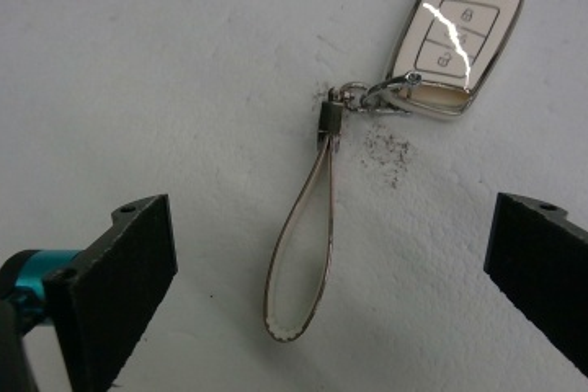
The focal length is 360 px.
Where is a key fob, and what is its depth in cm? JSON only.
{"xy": [456, 30], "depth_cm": 13.9}
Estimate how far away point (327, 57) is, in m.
0.155
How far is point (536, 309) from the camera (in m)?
0.081
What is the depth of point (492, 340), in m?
0.127
